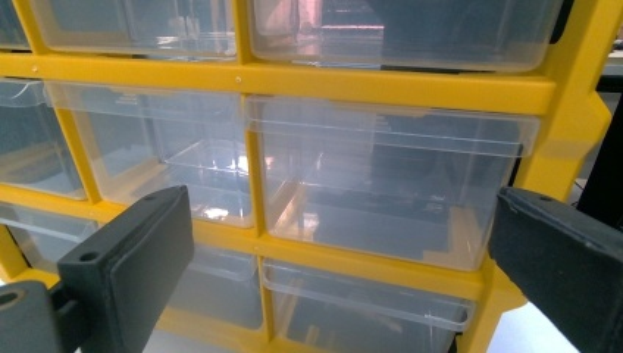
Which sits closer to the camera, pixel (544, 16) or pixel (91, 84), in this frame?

pixel (544, 16)

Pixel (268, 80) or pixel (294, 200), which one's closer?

pixel (268, 80)

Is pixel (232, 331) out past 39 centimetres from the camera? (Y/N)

N

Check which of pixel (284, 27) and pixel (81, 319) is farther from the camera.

pixel (284, 27)

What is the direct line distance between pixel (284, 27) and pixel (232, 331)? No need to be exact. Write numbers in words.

twenty-one centimetres

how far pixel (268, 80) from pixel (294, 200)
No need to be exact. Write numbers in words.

six centimetres

